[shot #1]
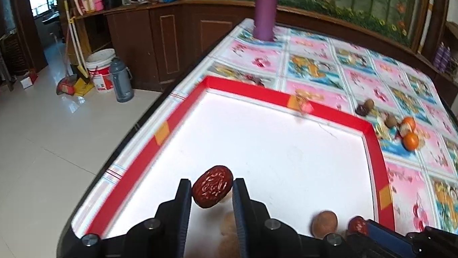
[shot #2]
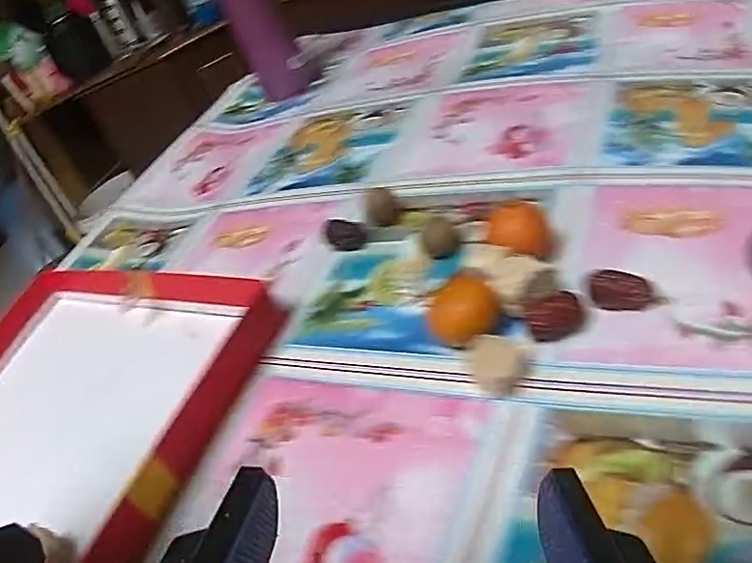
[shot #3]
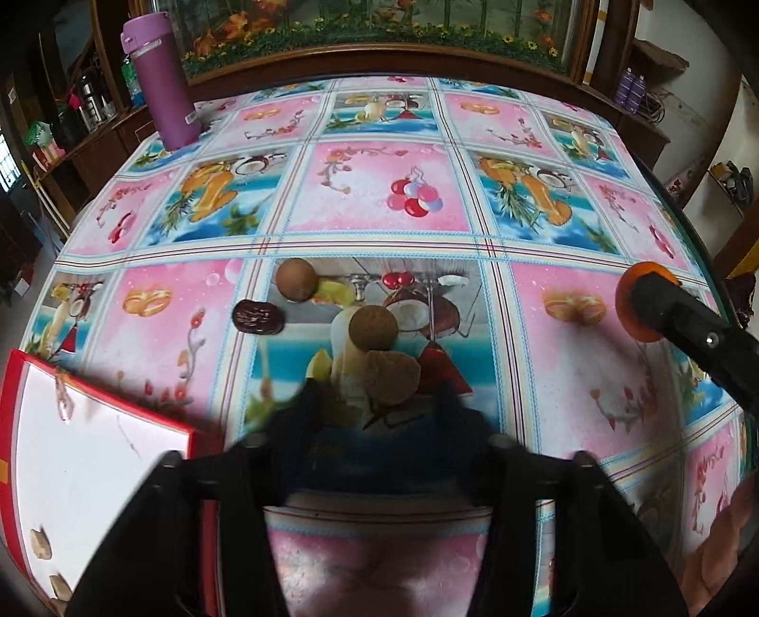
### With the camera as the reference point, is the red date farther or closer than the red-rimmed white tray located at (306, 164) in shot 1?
Closer.

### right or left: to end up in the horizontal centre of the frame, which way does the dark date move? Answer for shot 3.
Right.

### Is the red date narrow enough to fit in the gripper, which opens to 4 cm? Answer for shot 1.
Yes.

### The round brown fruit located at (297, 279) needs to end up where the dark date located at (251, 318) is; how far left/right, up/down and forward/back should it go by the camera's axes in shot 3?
Left: 2.2 cm, down: 1.9 cm, back: 0.7 cm.

